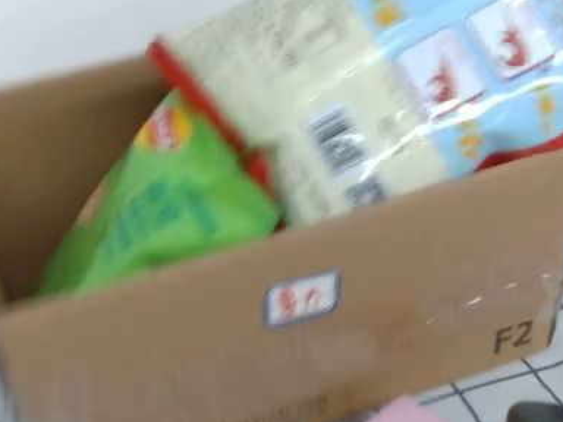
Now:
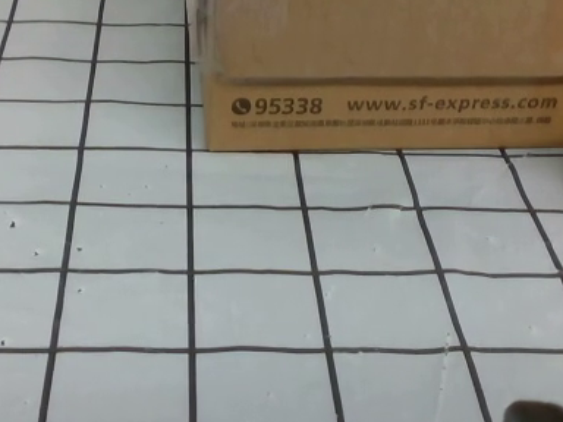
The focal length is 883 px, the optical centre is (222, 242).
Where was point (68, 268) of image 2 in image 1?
out of view
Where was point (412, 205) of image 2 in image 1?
out of view
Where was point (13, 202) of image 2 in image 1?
out of view
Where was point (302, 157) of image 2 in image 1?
out of view
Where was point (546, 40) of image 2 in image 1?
[301, 370]
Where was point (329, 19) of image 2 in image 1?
[128, 414]
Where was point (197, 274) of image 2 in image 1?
out of view
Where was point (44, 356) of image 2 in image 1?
out of view
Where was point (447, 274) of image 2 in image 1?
out of view
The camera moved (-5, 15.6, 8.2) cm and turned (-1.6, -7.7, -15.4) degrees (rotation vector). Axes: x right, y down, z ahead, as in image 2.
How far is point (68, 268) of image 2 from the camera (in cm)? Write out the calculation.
Same point in image 1: out of view, so can't triangulate
Depth by eye ~ 34.7 cm
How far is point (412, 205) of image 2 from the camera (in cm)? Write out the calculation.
Same point in image 1: out of view, so can't triangulate
Depth by eye ~ 38.3 cm
